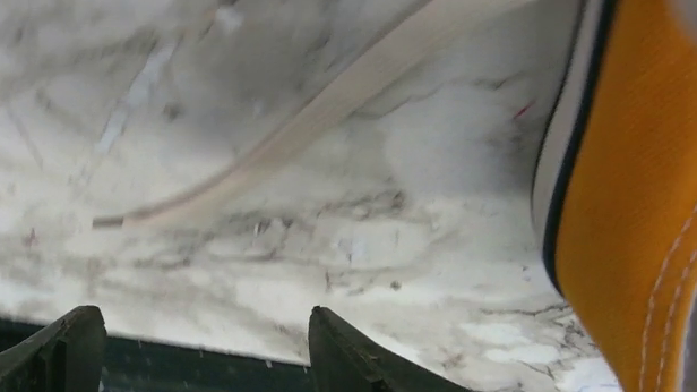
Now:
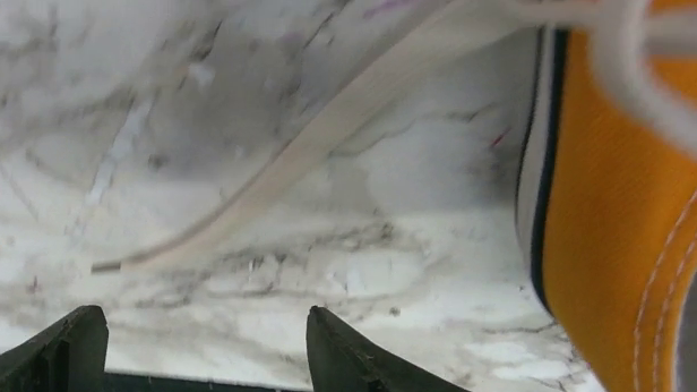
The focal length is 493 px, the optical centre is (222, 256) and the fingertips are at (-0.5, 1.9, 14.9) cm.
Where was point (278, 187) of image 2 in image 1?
[293, 147]
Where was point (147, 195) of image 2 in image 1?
[159, 147]
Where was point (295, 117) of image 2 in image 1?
[320, 72]
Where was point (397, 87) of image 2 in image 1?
[428, 47]
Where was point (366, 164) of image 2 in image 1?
[386, 128]
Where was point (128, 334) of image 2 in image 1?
[123, 295]
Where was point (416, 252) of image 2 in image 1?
[425, 224]
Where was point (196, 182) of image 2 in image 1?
[210, 137]
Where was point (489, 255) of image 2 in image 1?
[497, 232]
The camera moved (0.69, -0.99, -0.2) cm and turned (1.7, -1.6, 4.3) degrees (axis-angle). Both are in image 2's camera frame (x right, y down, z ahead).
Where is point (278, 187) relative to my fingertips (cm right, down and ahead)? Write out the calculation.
Same point in image 1: (293, 147)
Lens distortion: small
Without the rotation = (293, 147) rotated by (-1.7, 1.6, -4.3) degrees = (299, 156)
Parallax in y = 156 - 187 = -31 px
Pixels from centre = 156 - 256 = -100 px
Depth = (focal length · move down - pixels from centre · move ahead) / parallax = (493 · (-0.99) - (-100) · (-0.2)) / (-31) = (-488.07 - 20) / (-31) = -508.07 / (-31) = 16.4 cm
Right of the camera = (x - centre x) · depth / focal length = (278 - 222) · 16.4 / 493 = 1.9 cm
Down from the camera = (y - centre y) · depth / focal length = (187 - 256) · 16.4 / 493 = -2.3 cm
From the fingertips = (right, down, depth) - fingertips = (1.9, -2.3, 16.4) - (-0.5, 1.9, 14.9) = (2.4, -4.2, 1.5) cm
Is that point where the fingertips would close? no
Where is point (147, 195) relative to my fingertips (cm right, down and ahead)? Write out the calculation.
Same point in image 1: (159, 147)
Lens distortion: small
Without the rotation = (159, 147) rotated by (-1.7, 1.6, -4.3) degrees = (166, 167)
Parallax in y = 167 - 195 = -28 px
Pixels from centre = 167 - 256 = -89 px
Depth = (focal length · move down - pixels from centre · move ahead) / parallax = (493 · (-0.99) - (-89) · (-0.2)) / (-28) = (-488.07 - 17.8) / (-28) = -505.87 / (-28) = 18.1 cm
Right of the camera = (x - centre x) · depth / focal length = (147 - 222) · 18.1 / 493 = -2.8 cm
Down from the camera = (y - centre y) · depth / focal length = (195 - 256) · 18.1 / 493 = -2.2 cm
From the fingertips = (right, down, depth) - fingertips = (-2.8, -2.2, 18.1) - (-0.5, 1.9, 14.9) = (-2.3, -4.1, 3.2) cm
Is that point where the fingertips would close? no
